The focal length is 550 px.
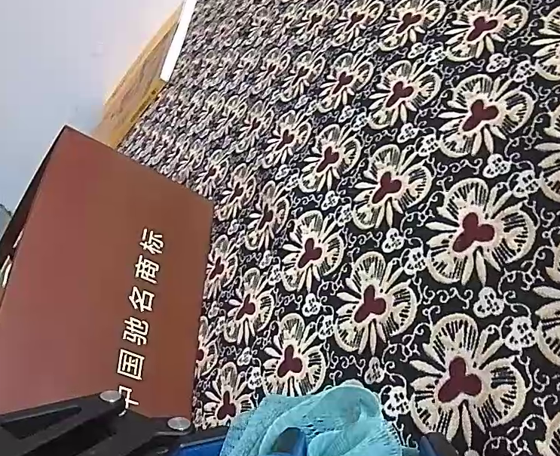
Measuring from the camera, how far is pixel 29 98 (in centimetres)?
87.4

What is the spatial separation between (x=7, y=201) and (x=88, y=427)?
106.2 cm

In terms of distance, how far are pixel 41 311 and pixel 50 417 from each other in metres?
0.127

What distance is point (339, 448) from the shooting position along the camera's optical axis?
127 millimetres

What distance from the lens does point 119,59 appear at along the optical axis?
0.821 meters

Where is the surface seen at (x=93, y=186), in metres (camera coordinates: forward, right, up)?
(0.309, -0.107, 0.025)

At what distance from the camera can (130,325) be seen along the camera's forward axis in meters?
0.286

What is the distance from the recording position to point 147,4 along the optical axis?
742 mm

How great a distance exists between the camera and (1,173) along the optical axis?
100.9 centimetres

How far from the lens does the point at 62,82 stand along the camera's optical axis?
0.853m

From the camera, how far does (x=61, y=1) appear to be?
731 mm

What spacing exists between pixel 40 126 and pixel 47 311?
2.518ft

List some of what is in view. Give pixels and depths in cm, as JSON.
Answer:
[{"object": "brown-red box", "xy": [96, 275], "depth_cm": 28.7}]

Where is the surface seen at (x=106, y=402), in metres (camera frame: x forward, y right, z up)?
(0.152, -0.052, -0.048)

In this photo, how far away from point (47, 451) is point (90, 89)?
82.4cm
